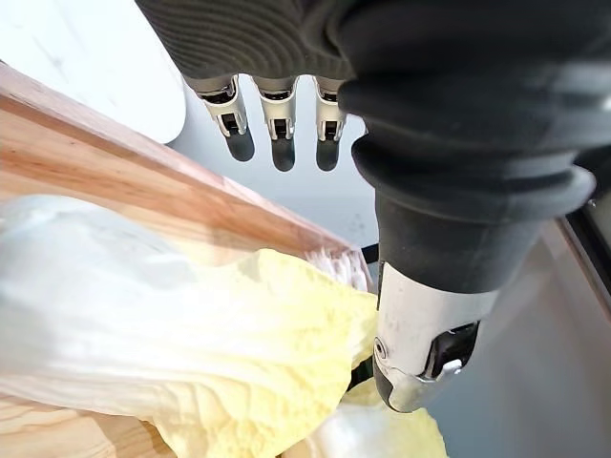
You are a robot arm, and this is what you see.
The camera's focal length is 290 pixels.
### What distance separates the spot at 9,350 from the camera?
11.4cm

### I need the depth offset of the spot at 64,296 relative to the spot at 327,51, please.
6.2cm

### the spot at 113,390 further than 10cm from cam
Yes

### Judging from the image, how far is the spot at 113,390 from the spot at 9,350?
4.5cm

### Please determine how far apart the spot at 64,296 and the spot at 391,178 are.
14.5cm

